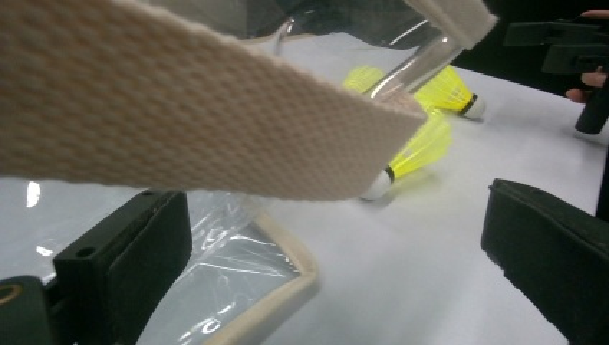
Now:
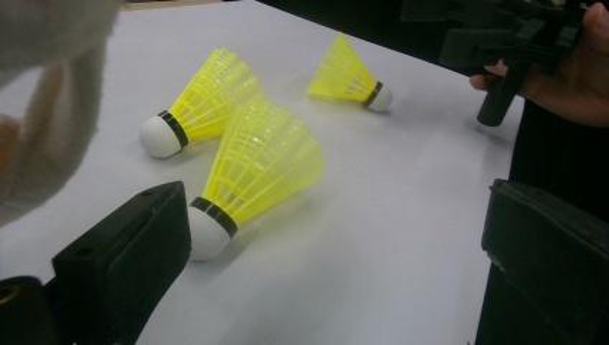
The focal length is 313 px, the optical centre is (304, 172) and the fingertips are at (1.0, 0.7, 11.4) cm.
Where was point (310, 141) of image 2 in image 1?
[444, 124]
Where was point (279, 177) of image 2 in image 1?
[425, 145]
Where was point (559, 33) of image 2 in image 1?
out of view
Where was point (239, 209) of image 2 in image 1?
[399, 163]
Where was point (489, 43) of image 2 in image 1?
[587, 54]
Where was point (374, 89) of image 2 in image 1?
[470, 100]
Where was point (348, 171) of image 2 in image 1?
[456, 159]
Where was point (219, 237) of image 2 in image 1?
[386, 182]
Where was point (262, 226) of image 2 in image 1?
[401, 186]
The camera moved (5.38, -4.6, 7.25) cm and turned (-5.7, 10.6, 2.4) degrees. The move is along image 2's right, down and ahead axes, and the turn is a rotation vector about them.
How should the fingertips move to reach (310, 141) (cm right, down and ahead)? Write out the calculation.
Same point in image 1: (444, 124)
Lens distortion: small
Corrected for the turn = (444, 124) rotated by (5.7, -10.6, -2.4) degrees = (379, 91)
Parallax in x = 379 - 310 = 69 px
Pixels from centre = 379 - 304 = 75 px
Depth = (focal length * move right - pixels from centre * move ahead) / parallax = (313 * 5.38 - 75 * 7.25) / 69 = (1683.94 - 543.75) / 69 = 1140.19 / 69 = 16.5 cm
Right of the camera = (x - centre x) * depth / focal length = (310 - 304) * 16.5 / 313 = 0.3 cm
Down from the camera = (y - centre y) * depth / focal length = (141 - 172) * 16.5 / 313 = -1.6 cm
Offset = (right, down, depth) - fingertips = (0.3, -1.6, 16.5) - (1.0, 0.7, 11.4) = (-0.7, -2.3, 5.1) cm
Between the fingers? no
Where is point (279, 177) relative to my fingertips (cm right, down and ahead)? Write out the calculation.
Same point in image 1: (425, 145)
Lens distortion: small
Corrected for the turn = (425, 145) rotated by (5.7, -10.6, -2.4) degrees = (362, 112)
Parallax in x = 362 - 279 = 83 px
Pixels from centre = 362 - 304 = 58 px
Depth = (focal length * move right - pixels from centre * move ahead) / parallax = (313 * 5.38 - 58 * 7.25) / 83 = (1683.94 - 420.5) / 83 = 1263.44 / 83 = 15.2 cm
Right of the camera = (x - centre x) * depth / focal length = (279 - 304) * 15.2 / 313 = -1.2 cm
Down from the camera = (y - centre y) * depth / focal length = (177 - 172) * 15.2 / 313 = 0.2 cm
Offset = (right, down, depth) - fingertips = (-1.2, 0.2, 15.2) - (1.0, 0.7, 11.4) = (-2.2, -0.5, 3.8) cm
Between the fingers? no
